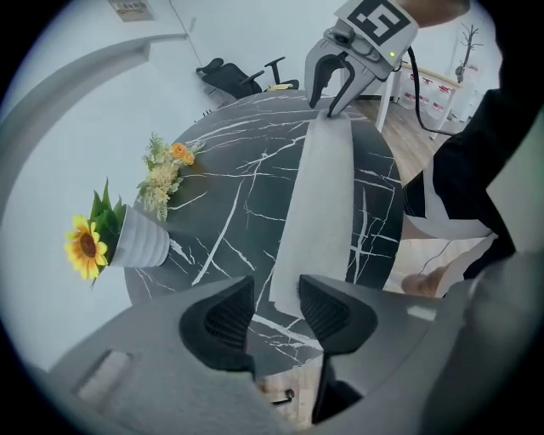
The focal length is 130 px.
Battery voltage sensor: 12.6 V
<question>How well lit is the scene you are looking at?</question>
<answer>Brightly and evenly lit</answer>
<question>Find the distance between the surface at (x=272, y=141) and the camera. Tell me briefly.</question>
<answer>Its depth is about 9.0 inches.</answer>
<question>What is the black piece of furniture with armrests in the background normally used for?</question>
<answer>Sitting on</answer>
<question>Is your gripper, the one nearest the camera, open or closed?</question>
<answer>Your gripper is open, with a gap between its two black fingers.</answer>
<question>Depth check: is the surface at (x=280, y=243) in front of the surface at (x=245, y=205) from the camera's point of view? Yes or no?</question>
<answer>Yes</answer>
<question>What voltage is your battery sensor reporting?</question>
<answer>12.6 V</answer>
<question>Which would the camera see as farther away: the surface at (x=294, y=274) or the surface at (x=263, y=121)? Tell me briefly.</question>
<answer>The surface at (x=263, y=121) lies farther out.</answer>
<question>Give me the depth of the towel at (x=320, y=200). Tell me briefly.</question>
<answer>Approximately 5.9 inches.</answer>
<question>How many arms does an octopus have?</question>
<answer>An octopus has eight arms.</answer>
